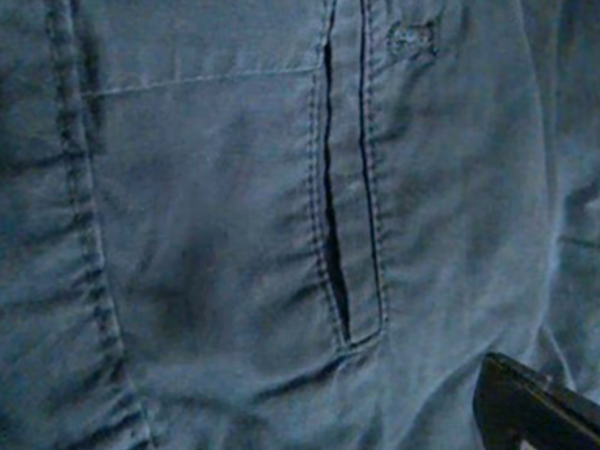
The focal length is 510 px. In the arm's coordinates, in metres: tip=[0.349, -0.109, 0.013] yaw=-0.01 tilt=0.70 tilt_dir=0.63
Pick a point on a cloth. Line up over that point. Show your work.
Cloth: pixel (195, 173)
Spot straight below the gripper: (197, 366)
Gap right in the picture ≈ -0.001 m
Gap up in the picture ≈ 0.040 m
Picture right, in the arm's axes = (cos(yaw), sin(yaw)) = (cos(-0.01), sin(-0.01)) = (1.000, -0.010)
Picture up, in the arm's axes = (-sin(yaw), cos(yaw)) = (0.010, 1.000)
Move = gap right · picture right + gap up · picture up = -0.001 · (1.000, -0.010) + 0.040 · (0.010, 1.000) = (-0.001, 0.040) m
Target = tip + move = (0.349, -0.109) + (-0.001, 0.040) = (0.348, -0.069) m
Length of the move = √((-0.001)² + 0.040²) = 0.040 m
Lined up before moving (within 0.02 m)? 0.040 ≥ 0.02, so no
